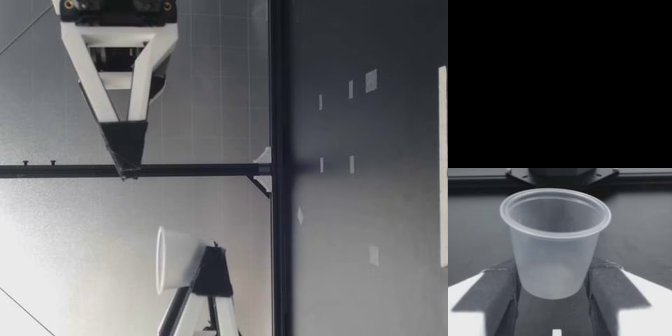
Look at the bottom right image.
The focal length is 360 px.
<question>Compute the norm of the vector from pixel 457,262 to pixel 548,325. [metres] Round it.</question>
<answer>0.16 metres</answer>
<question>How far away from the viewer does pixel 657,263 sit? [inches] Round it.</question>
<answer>17 inches</answer>
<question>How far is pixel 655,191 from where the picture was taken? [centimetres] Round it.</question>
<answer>58 centimetres</answer>
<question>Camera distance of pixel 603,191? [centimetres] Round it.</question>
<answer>59 centimetres</answer>
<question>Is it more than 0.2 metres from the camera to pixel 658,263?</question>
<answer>yes</answer>
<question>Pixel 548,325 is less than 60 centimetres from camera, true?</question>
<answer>yes</answer>
